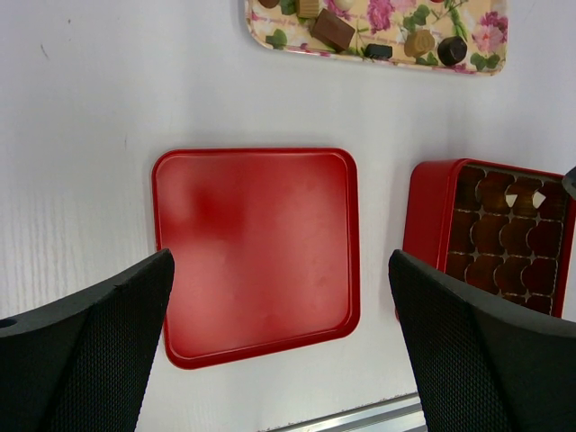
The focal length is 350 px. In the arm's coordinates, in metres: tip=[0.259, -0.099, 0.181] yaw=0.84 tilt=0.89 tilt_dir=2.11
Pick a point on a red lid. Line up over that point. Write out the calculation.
Red lid: pixel (256, 224)
Spot straight below the gripper: (215, 231)
Offset right in the image ≈ 0.037 m
Offset up in the image ≈ 0.005 m
Image right, in the arm's axes = (cos(yaw), sin(yaw)) = (cos(0.84), sin(0.84)) = (0.667, 0.745)
Image up, in the arm's axes = (-sin(yaw), cos(yaw)) = (-0.745, 0.667)
Move = offset right × image right + offset up × image up = 0.037 × (0.667, 0.745) + 0.005 × (-0.745, 0.667) = (0.021, 0.031) m
New position = tip + move = (0.259, -0.099) + (0.021, 0.031) = (0.280, -0.068) m
Length of the move = √(0.021² + 0.031²) = 0.037 m
Lined up to begin with (within 0.02 m)? 0.037 ≥ 0.02, so no
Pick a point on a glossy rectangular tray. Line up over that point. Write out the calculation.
Glossy rectangular tray: pixel (381, 22)
Spot straight below the gripper: (215, 231)
Offset right in the image ≈ 0.159 m
Offset up in the image ≈ 0.202 m
Image right, in the arm's axes = (cos(yaw), sin(yaw)) = (cos(0.84), sin(0.84)) = (0.667, 0.745)
Image up, in the arm's axes = (-sin(yaw), cos(yaw)) = (-0.745, 0.667)
Move = offset right × image right + offset up × image up = 0.159 × (0.667, 0.745) + 0.202 × (-0.745, 0.667) = (-0.044, 0.253) m
New position = tip + move = (0.259, -0.099) + (-0.044, 0.253) = (0.215, 0.154) m
Length of the move = √((-0.044)² + 0.253²) = 0.257 m
Lined up to begin with (within 0.02 m)? 0.257 ≥ 0.02, so no
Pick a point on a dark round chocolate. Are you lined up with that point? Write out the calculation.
Dark round chocolate: pixel (453, 49)
Spot straight below the gripper: (215, 231)
Offset right in the image ≈ 0.240 m
Offset up in the image ≈ 0.183 m
Image right, in the arm's axes = (cos(yaw), sin(yaw)) = (cos(0.84), sin(0.84)) = (0.667, 0.745)
Image up, in the arm's axes = (-sin(yaw), cos(yaw)) = (-0.745, 0.667)
Move = offset right × image right + offset up × image up = 0.240 × (0.667, 0.745) + 0.183 × (-0.745, 0.667) = (0.024, 0.301) m
New position = tip + move = (0.259, -0.099) + (0.024, 0.301) = (0.283, 0.202) m
Length of the move = √(0.024² + 0.301²) = 0.302 m
Lined up (within 0.02 m)? 0.302 ≥ 0.02, so no
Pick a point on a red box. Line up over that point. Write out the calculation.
Red box: pixel (500, 247)
Spot straight below the gripper: (215, 231)
Offset right in the image ≈ 0.289 m
Offset up in the image ≈ -0.023 m
Image right, in the arm's axes = (cos(yaw), sin(yaw)) = (cos(0.84), sin(0.84)) = (0.667, 0.745)
Image up, in the arm's axes = (-sin(yaw), cos(yaw)) = (-0.745, 0.667)
Move = offset right × image right + offset up × image up = 0.289 × (0.667, 0.745) + (-0.023) × (-0.745, 0.667) = (0.210, 0.200) m
New position = tip + move = (0.259, -0.099) + (0.210, 0.200) = (0.469, 0.101) m
Length of the move = √(0.210² + 0.200²) = 0.290 m
Lined up to begin with (within 0.02 m)? 0.290 ≥ 0.02, so no
